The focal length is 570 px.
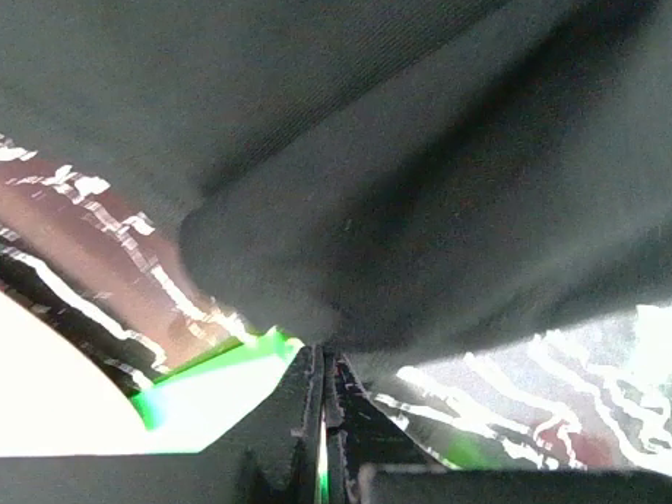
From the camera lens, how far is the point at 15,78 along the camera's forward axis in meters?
0.166

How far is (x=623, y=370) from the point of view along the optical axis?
160mm

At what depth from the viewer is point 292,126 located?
0.146 m

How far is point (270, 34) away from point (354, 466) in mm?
97

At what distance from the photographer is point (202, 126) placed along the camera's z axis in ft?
0.505

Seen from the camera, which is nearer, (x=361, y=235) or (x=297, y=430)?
(x=297, y=430)

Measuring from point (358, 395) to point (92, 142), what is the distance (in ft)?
0.398

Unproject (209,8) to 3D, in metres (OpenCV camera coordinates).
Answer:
(-0.028, -0.054, 0.130)

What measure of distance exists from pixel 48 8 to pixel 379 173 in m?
0.092

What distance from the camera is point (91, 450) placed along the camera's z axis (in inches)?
12.25

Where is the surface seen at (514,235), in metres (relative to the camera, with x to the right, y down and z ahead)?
(0.042, -0.004, 0.134)

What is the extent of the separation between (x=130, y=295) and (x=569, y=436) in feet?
0.581

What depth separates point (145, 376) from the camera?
0.283 m

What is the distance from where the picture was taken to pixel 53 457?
0.109 feet

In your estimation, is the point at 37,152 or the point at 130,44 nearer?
the point at 130,44

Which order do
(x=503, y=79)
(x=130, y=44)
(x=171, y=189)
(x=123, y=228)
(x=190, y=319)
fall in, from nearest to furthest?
1. (x=503, y=79)
2. (x=130, y=44)
3. (x=171, y=189)
4. (x=123, y=228)
5. (x=190, y=319)

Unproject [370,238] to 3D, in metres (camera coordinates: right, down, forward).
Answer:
(0.009, -0.003, 0.157)

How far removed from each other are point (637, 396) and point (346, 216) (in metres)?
0.101

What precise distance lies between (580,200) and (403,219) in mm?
44

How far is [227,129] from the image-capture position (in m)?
0.152

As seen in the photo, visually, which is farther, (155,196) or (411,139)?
(155,196)

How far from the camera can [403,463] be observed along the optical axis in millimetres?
79

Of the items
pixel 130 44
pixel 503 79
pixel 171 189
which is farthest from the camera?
pixel 171 189
